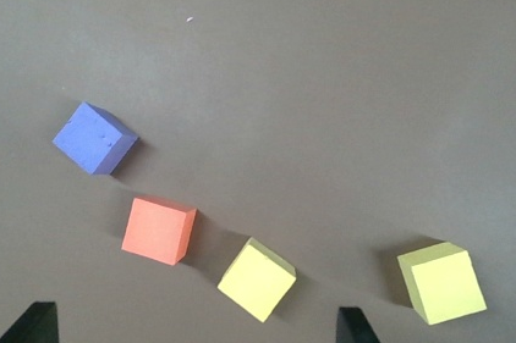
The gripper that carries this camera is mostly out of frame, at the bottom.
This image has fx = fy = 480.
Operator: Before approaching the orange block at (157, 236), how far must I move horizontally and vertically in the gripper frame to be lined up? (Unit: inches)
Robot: It's 2.6 in left and 2.4 in down in the gripper's frame.
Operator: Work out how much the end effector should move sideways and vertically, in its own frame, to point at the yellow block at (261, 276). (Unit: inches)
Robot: Go 1.8 in right and 3.9 in down.
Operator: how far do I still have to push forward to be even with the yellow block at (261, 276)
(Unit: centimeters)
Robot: I'd say 33.2 cm.
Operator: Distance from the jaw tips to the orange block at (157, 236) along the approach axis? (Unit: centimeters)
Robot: It's 35.0 cm.
